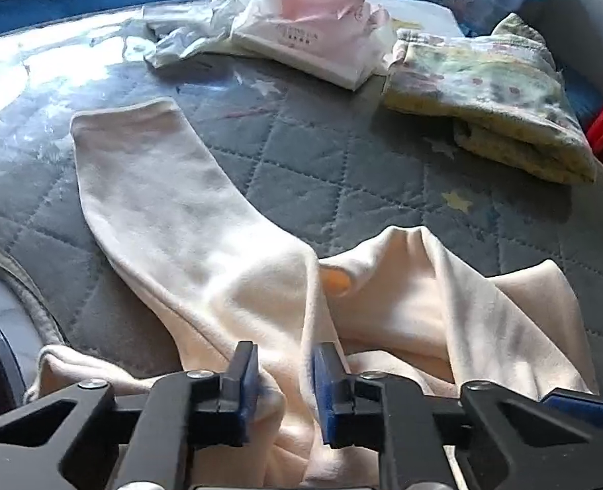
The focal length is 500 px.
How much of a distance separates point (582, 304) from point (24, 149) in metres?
0.379

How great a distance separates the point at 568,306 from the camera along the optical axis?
235 millimetres

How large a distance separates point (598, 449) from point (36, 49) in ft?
1.475

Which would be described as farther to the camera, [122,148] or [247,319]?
[122,148]

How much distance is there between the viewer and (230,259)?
23.9 cm

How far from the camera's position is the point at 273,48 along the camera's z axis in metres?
0.379

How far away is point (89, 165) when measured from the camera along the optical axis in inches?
10.48

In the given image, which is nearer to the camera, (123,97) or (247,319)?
(247,319)

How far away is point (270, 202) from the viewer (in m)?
0.288

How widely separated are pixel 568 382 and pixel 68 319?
0.236 metres

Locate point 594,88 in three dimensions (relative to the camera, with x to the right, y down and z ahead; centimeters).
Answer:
(91.3, -47.8, 127.0)

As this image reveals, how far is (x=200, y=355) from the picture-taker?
7.91 inches

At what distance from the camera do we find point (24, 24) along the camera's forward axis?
38.54 inches

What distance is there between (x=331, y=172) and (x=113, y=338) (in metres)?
0.174

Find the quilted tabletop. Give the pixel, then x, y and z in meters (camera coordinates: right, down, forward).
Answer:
(349, 139), at (0.035, -0.075, 0.342)

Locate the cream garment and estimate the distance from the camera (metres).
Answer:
[211,232], 0.256 metres

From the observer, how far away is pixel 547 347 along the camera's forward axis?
0.731 ft

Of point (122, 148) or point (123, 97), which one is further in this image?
point (123, 97)

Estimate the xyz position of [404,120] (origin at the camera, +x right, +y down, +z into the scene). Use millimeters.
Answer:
(82, -98, 374)
